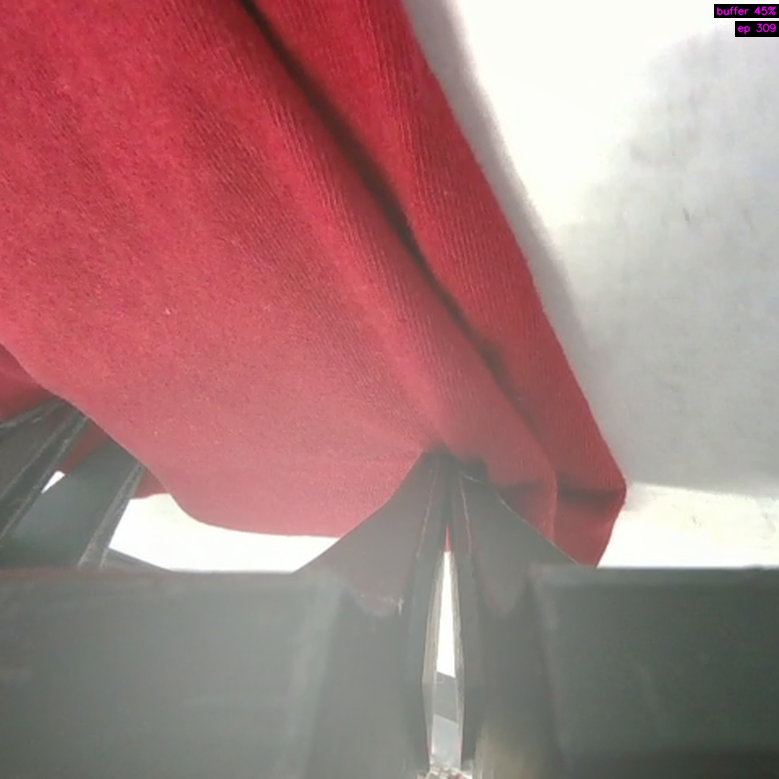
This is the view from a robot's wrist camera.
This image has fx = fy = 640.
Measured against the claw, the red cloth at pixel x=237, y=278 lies left.
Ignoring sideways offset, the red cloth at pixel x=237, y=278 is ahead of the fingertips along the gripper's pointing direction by 1 cm.
